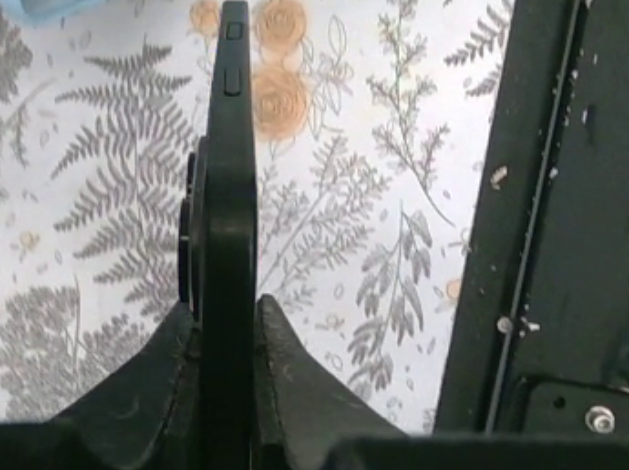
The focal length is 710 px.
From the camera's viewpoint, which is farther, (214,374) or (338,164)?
(338,164)

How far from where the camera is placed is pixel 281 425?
0.269ft

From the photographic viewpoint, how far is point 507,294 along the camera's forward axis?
15.09 inches

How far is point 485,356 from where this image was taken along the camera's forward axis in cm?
38.9

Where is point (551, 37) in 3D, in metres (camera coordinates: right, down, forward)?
(0.117, -0.098, 0.364)

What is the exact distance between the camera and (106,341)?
1.303 feet

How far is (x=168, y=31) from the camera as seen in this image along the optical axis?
372 mm

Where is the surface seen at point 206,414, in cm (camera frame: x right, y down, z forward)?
(-1.6, 2.6, 10.2)

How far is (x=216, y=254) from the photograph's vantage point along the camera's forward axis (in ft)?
0.31

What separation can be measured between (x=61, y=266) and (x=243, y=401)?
320 mm

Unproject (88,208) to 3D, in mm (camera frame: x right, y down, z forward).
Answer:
(-127, -15, 387)

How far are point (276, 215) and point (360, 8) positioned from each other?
0.380 ft

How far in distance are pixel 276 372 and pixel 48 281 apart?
0.33m

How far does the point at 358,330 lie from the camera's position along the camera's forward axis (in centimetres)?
38.8

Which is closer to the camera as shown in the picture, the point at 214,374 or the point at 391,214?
the point at 214,374

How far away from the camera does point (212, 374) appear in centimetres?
10.0

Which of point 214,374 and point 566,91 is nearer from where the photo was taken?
point 214,374

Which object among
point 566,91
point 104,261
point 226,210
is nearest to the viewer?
point 226,210

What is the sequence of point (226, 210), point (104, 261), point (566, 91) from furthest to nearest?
1. point (104, 261)
2. point (566, 91)
3. point (226, 210)

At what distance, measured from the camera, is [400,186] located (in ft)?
1.24

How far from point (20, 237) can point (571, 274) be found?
0.980 ft

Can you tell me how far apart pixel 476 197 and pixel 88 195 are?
0.686 feet

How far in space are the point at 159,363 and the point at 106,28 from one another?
0.32 metres
